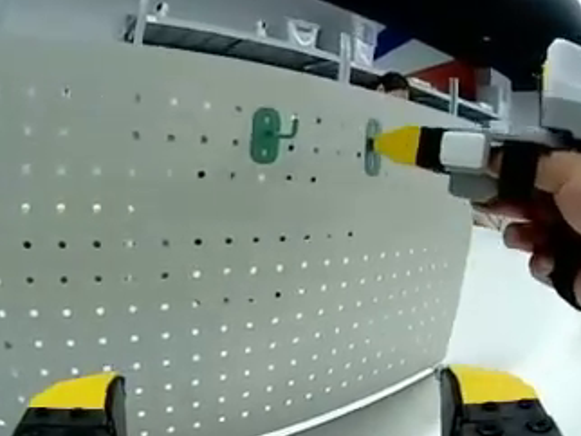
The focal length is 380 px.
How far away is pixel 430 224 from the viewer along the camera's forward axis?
1.452ft

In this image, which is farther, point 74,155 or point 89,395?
point 74,155

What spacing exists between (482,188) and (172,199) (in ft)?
0.690

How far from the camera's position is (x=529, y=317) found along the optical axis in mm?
720

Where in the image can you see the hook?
[374, 170]

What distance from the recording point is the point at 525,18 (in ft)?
10.044

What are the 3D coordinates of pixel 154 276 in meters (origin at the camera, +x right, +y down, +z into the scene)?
(-0.101, 0.045, 0.271)

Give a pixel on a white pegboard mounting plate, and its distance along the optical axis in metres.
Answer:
[110,245], 0.249 metres

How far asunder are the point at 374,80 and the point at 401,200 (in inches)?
113.82

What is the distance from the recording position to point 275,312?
339mm

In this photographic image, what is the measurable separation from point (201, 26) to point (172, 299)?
7.331 feet

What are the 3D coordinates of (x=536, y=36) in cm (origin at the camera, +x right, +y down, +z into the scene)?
(289.1, -205.2, 339.1)

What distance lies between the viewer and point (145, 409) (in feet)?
0.933

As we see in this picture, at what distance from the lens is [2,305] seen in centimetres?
20.9

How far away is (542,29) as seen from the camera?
3210 mm

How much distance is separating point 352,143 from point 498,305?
2.277 ft

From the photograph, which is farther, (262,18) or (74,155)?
(262,18)

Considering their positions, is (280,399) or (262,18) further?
(262,18)

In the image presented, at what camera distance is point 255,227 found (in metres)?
0.310
